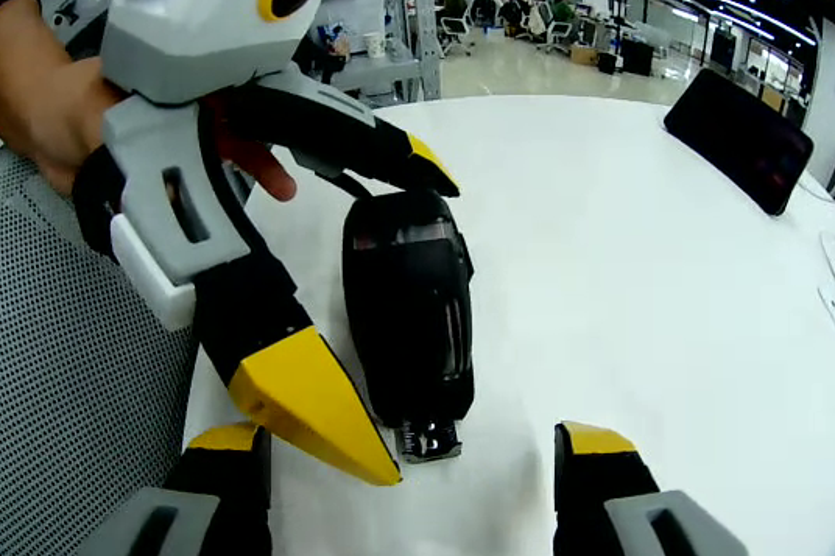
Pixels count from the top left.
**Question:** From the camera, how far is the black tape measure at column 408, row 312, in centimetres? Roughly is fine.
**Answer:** 11 centimetres

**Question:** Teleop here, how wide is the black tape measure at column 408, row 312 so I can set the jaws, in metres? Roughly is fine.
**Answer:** 0.04 metres

